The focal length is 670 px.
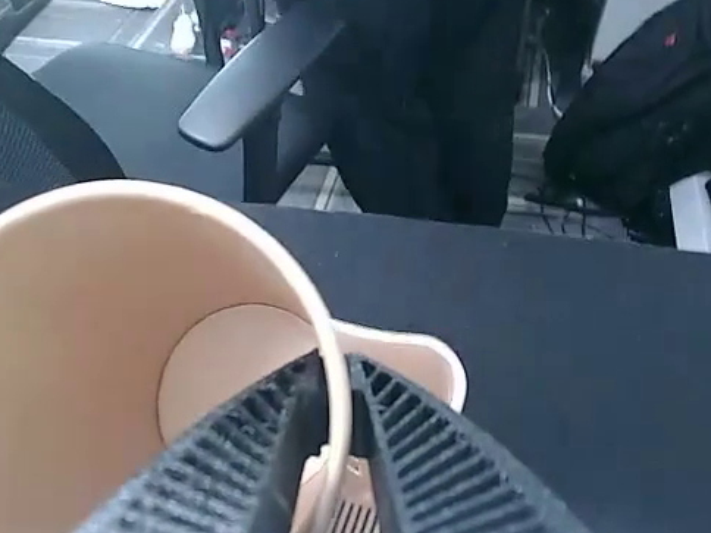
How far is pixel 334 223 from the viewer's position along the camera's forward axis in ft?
1.444

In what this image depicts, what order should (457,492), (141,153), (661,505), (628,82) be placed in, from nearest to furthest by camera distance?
(457,492)
(661,505)
(141,153)
(628,82)

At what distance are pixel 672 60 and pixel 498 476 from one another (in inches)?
36.27

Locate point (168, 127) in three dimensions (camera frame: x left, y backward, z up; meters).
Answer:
(0.207, -0.743, 0.155)

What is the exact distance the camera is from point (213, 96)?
1.820 ft

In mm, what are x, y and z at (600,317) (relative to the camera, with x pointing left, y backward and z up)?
(-141, -384, -30)

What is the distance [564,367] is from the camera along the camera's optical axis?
0.365m

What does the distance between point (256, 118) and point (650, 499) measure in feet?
1.284

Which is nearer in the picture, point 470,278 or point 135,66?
point 470,278

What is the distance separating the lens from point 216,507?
90 mm

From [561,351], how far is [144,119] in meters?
0.561

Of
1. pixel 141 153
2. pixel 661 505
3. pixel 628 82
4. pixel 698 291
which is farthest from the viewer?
pixel 628 82

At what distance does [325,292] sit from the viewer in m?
0.405

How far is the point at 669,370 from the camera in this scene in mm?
360

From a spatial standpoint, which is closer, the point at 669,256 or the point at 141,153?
the point at 669,256

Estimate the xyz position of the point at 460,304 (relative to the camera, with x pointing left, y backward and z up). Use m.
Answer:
(-0.062, -0.394, -0.023)

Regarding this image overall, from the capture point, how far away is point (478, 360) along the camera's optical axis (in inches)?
14.62

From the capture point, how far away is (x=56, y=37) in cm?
167.5

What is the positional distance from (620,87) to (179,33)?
3.484 feet

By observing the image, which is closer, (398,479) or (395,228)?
(398,479)

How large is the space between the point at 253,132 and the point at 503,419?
358 mm

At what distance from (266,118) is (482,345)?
0.940ft

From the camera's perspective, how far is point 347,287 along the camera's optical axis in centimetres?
40.7
